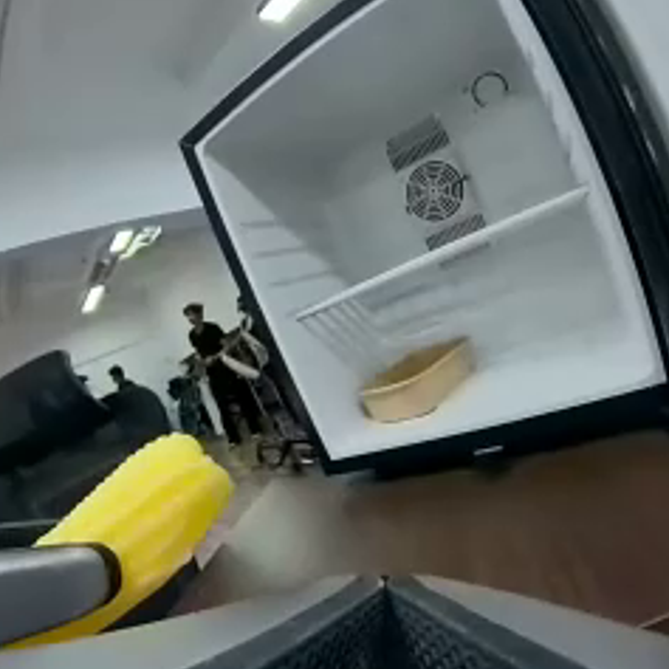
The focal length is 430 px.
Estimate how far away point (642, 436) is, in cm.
36.5
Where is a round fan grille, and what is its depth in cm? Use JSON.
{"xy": [433, 187], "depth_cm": 57.7}
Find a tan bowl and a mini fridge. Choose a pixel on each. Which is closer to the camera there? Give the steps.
Tan bowl: pixel (427, 376), depth ≈ 50.0 cm
Mini fridge: pixel (597, 193), depth ≈ 32.6 cm
Comparison: 32.6 < 50.0
Closer to the camera: mini fridge
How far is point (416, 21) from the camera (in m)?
0.38
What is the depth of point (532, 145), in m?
0.51
